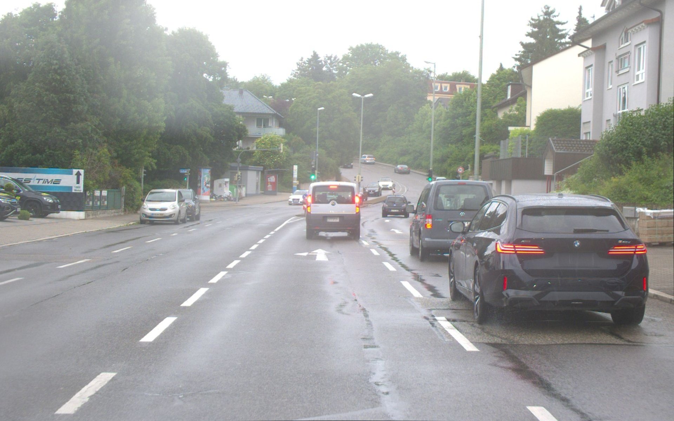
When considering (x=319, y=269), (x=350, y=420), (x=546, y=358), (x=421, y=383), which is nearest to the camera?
(x=350, y=420)

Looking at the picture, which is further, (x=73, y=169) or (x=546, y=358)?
(x=73, y=169)

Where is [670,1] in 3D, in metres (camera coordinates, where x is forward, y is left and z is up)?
(49.51, -13.82, 8.35)

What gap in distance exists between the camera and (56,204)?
5085 centimetres

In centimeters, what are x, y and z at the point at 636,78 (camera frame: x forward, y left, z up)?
(5448, -1367, 574)

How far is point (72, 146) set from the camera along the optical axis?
54739mm

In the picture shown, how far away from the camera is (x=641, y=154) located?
38899 millimetres

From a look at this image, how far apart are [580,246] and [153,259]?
14.7 m

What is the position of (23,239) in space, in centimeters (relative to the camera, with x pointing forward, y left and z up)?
(3314, 857, -91)

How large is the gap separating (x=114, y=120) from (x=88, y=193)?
33.6 ft

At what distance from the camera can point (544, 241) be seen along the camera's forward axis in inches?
497

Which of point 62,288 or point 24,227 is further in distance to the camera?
point 24,227

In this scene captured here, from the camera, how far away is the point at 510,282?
1264 cm

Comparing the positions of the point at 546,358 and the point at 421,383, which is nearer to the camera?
the point at 421,383

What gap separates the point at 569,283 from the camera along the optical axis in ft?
41.2

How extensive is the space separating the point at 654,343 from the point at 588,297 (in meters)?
0.82

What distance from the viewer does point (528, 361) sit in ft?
41.2

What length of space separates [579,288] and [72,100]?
4657 cm

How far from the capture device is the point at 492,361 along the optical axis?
10.8m

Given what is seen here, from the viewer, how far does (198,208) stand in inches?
2261

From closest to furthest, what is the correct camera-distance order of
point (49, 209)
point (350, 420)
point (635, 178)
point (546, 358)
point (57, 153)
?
point (350, 420)
point (546, 358)
point (635, 178)
point (49, 209)
point (57, 153)

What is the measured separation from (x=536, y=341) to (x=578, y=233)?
121 centimetres

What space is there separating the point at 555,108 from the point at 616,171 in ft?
104
